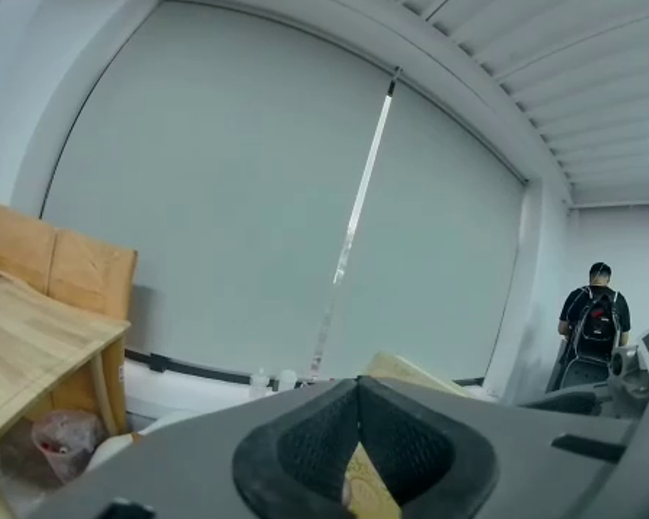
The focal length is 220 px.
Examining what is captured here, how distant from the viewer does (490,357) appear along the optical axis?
5.530 ft

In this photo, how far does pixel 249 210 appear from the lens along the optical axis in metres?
1.073

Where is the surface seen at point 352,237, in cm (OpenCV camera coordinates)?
(15.8, -12.8, 123.0)

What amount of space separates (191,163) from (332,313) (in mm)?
1075

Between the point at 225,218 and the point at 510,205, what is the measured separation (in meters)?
2.423

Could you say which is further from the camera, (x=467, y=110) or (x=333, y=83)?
(x=467, y=110)

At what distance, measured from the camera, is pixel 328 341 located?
1204 millimetres

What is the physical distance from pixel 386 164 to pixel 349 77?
0.627 m

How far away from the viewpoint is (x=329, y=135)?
1.173m

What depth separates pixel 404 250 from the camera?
1.331 m

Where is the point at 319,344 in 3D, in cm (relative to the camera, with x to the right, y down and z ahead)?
(-3.5, 47.8, 119.0)

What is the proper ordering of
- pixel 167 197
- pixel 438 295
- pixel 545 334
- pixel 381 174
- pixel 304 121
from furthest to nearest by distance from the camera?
pixel 545 334 → pixel 438 295 → pixel 381 174 → pixel 304 121 → pixel 167 197

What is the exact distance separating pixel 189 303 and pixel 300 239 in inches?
25.38

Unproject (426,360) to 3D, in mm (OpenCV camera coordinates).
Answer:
(747, 747, 1419)

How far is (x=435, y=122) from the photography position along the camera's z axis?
139.7 cm

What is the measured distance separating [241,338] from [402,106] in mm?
1765

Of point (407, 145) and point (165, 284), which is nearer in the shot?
point (165, 284)

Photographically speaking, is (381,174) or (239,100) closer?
(239,100)

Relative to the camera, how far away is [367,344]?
1272mm

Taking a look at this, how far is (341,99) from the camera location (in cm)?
118.4

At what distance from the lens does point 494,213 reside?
1.616 meters

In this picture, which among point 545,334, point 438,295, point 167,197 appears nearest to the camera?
point 167,197

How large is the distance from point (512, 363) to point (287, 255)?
2.239 m
